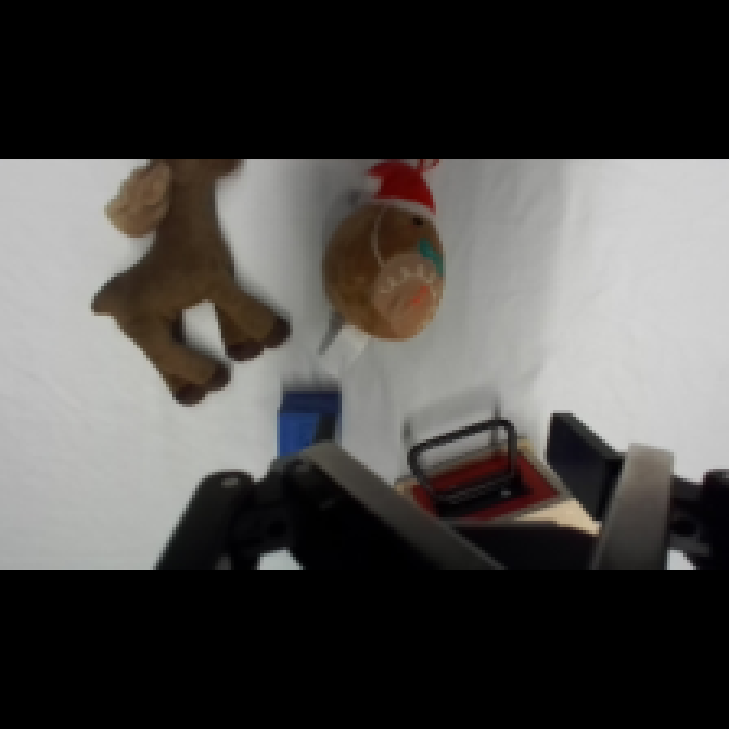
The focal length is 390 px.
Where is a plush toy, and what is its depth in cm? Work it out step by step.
Location: (187, 261)
Opposite edges: (95, 307), (231, 265)
Span in the image = √((231 − 95)² + (307 − 265)²) = 142 px
Actual span ≈ 11.3 cm
Depth = focal length × actual span / span in the image = 390 × 11.3 / 142 = 31.0 cm
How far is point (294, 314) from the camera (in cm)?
37.0
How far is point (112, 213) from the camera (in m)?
0.310
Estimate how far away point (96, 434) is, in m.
0.388
